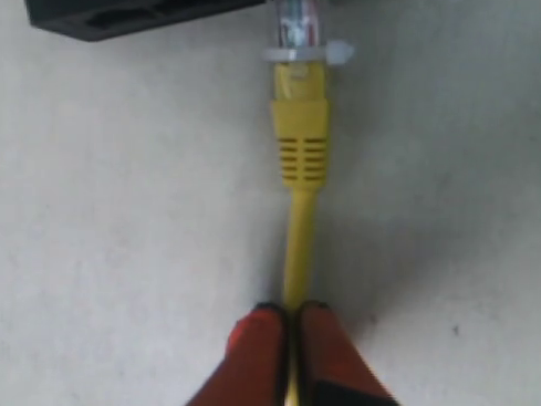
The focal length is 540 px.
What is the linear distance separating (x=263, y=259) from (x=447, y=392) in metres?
0.052

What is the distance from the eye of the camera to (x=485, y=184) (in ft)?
0.385

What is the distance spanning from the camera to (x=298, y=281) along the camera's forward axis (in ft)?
0.385

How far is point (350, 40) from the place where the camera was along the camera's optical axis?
118mm

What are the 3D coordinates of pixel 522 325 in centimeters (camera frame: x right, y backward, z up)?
(5.6, -12.0, -2.7)

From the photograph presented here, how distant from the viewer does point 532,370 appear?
121 mm

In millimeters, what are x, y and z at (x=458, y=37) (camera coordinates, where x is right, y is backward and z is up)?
(40, -114, 35)

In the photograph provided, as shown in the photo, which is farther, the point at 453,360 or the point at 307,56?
the point at 453,360

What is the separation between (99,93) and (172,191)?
0.029m

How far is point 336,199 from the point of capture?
12.3 cm

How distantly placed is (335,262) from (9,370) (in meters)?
0.088

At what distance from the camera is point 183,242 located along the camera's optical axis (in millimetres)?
130

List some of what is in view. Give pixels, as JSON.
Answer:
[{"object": "clear plug", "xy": [301, 13]}]

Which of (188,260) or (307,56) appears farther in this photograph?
(188,260)

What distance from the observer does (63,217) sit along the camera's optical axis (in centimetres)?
13.5

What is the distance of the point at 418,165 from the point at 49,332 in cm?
9.9

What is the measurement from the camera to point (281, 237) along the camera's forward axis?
12.6 cm

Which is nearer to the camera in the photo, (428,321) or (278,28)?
(278,28)
